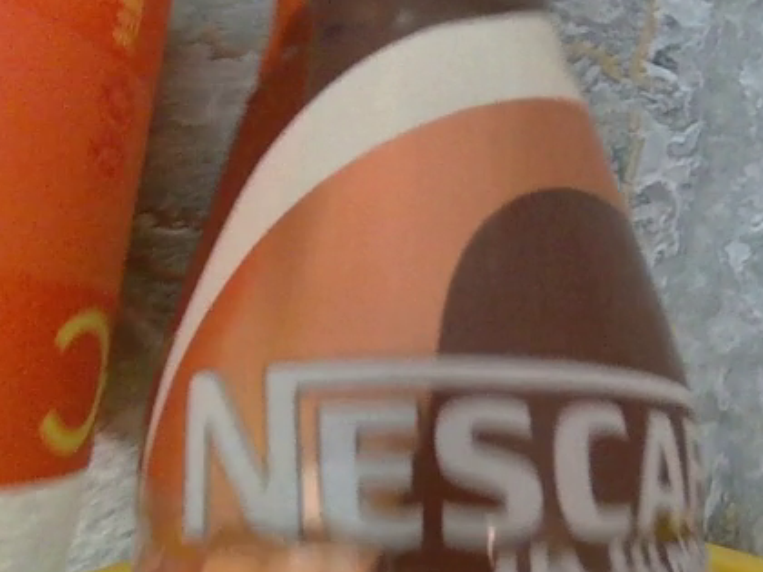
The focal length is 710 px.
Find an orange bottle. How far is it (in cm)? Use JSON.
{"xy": [420, 534], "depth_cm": 5.3}
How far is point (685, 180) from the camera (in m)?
0.11
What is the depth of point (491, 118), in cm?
6.4
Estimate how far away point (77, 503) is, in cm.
11.2
